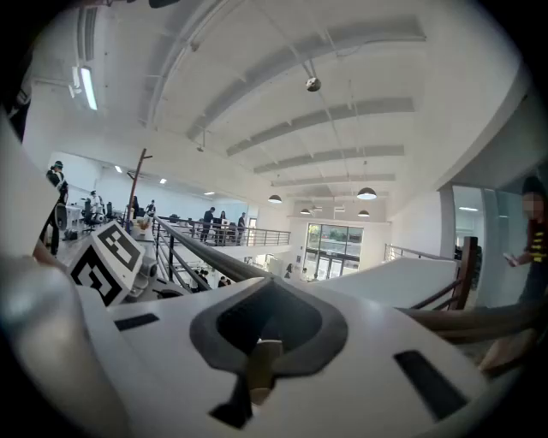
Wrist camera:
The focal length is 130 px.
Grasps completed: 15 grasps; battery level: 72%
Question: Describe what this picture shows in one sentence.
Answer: A fisheye view from an upper level of a bright building with a curved, beamed ceiling, showing people standing near railings, a block with black-and-white markers, and a pale device with a dark-rimmed opening in the foreground.

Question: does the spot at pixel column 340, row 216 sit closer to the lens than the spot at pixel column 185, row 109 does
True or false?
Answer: false

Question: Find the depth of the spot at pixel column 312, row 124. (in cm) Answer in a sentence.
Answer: The depth of the spot at pixel column 312, row 124 is 264 centimeters.

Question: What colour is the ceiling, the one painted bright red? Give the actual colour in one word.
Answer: White

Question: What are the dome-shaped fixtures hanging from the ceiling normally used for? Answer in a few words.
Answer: Lighting the room

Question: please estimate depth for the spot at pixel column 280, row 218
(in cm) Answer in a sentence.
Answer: The estimated depth of the spot at pixel column 280, row 218 from the camera is 665 centimeters.

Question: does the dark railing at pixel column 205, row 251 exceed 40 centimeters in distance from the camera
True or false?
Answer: true

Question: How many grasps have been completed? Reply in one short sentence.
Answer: 15 grasps have been completed.

